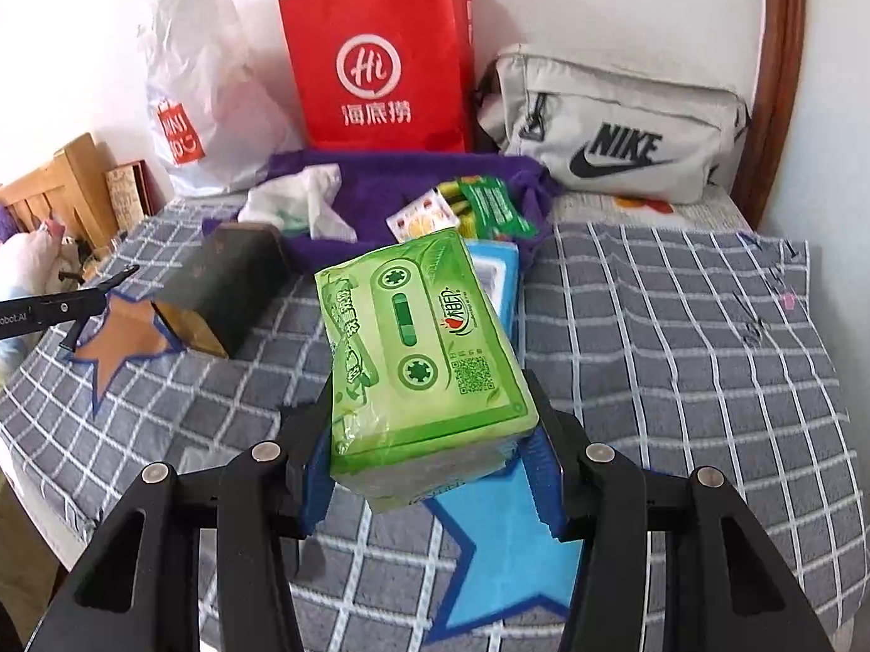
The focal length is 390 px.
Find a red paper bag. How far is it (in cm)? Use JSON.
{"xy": [381, 51], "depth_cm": 41.0}
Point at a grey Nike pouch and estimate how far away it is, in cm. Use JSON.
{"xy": [612, 130], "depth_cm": 40.0}
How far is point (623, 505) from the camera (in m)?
0.058
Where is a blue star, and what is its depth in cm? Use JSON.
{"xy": [511, 570], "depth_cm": 16.8}
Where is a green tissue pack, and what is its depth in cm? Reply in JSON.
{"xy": [433, 406], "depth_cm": 9.2}
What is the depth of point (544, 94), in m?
0.415
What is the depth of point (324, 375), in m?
0.283
